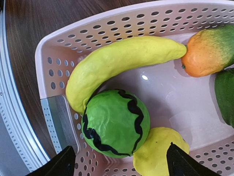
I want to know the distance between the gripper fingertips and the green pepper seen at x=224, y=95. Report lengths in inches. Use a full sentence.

From the fingertips, the distance to the green pepper seen at x=224, y=95 comes to 5.9 inches.

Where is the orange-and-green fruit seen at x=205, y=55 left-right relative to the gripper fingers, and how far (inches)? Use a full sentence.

The TCP must translate sideways to align with the orange-and-green fruit seen at x=205, y=55, by 3.8 inches to the right.

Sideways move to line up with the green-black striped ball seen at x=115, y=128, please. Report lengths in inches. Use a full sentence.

I need to move sideways to line up with the green-black striped ball seen at x=115, y=128, and the move is 0.2 inches to the left.

